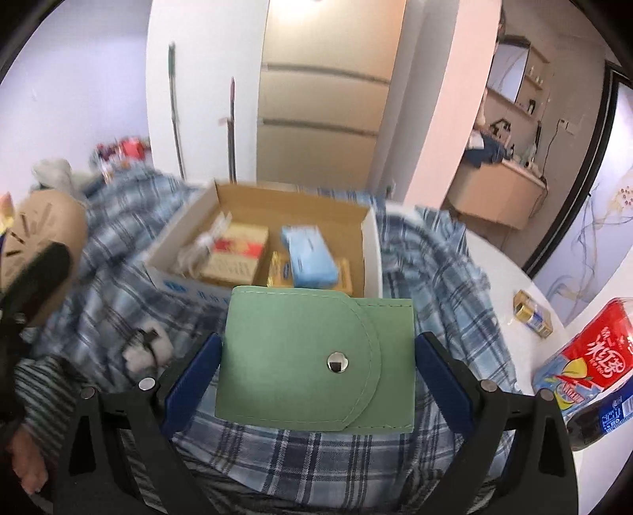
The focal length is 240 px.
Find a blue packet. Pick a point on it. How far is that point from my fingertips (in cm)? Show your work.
Where the fingertips would meet: pixel (317, 331), depth ≈ 12.9 cm
Blue packet: pixel (311, 256), depth ≈ 22.9 cm
Ahead = object depth − fingertip depth = 22.9 − 12.9 = 10.0 cm
Right of the fingertips ≈ -0.5 cm
Down from the fingertips ≈ -4.5 cm
Straight-line distance = √(ahead² + right² + down²) = √(10.0² + (-0.5)² + (-4.5)²) = 11.0 cm
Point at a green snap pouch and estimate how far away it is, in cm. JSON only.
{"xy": [317, 357], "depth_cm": 10.4}
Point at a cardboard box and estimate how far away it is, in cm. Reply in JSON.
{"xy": [186, 234], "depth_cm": 28.0}
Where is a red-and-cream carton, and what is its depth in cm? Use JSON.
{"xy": [237, 254], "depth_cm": 25.5}
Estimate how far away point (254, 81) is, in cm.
110.6
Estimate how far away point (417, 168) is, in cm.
108.8
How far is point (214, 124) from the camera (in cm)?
128.4
